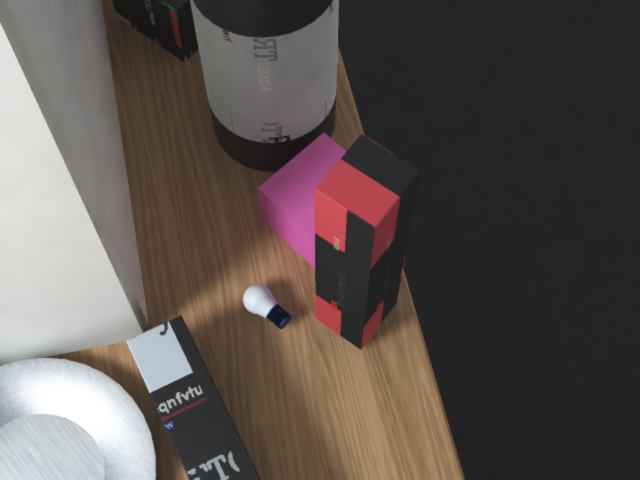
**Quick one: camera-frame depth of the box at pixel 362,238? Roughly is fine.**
51 centimeters.

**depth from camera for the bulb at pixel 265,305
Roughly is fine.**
65 centimeters.

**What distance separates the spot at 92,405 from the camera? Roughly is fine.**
63 centimeters.

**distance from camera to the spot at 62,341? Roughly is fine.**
63 centimeters.

